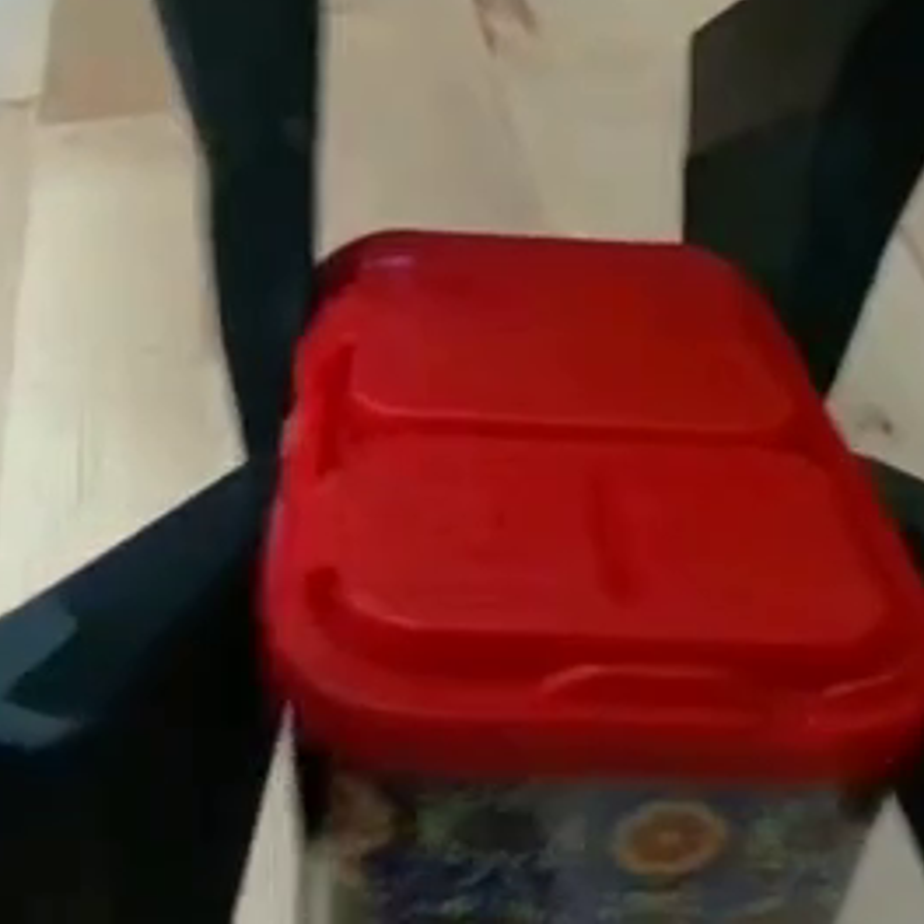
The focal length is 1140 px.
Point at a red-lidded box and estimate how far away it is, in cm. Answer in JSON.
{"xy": [607, 631], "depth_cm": 7.2}
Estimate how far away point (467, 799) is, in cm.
7.3
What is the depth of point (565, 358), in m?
0.098
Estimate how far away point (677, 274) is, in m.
0.111
